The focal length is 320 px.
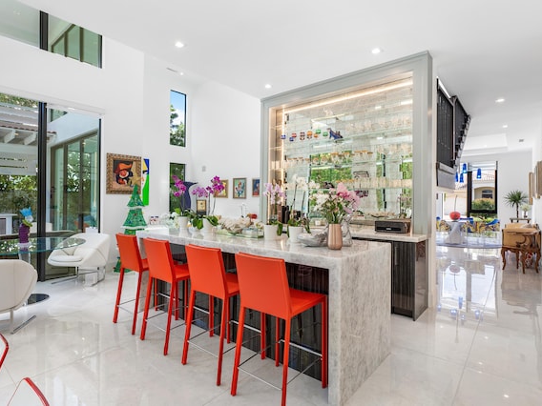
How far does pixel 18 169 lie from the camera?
4.95 metres

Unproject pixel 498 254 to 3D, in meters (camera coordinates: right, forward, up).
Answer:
(5.66, 8.31, -1.30)

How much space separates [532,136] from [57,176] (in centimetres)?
1149

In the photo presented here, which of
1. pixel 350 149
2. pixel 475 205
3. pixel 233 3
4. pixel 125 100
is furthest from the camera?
pixel 475 205

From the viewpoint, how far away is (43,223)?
523cm

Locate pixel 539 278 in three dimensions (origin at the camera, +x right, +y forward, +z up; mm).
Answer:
(4616, 5768, -1307)

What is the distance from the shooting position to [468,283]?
5.48 meters

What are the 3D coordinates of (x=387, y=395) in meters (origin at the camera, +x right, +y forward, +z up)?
(0.81, 2.28, -1.34)

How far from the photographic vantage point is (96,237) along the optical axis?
5107 mm

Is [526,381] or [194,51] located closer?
[526,381]

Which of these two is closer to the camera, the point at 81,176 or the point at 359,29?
the point at 359,29

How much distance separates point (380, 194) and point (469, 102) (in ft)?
9.55

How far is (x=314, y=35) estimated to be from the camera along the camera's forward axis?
3523 mm

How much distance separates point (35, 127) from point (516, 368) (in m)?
6.85

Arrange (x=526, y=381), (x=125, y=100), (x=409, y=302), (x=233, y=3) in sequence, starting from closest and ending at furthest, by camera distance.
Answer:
(x=526, y=381) < (x=233, y=3) < (x=409, y=302) < (x=125, y=100)

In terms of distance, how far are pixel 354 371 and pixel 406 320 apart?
68.3 inches

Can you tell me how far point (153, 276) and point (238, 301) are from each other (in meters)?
0.86

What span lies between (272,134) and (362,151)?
1678mm

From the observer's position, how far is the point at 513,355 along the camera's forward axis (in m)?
2.92

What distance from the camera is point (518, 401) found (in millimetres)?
2248

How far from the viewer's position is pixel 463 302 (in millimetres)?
4441

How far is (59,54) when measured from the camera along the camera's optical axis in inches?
208

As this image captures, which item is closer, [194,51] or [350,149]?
[194,51]
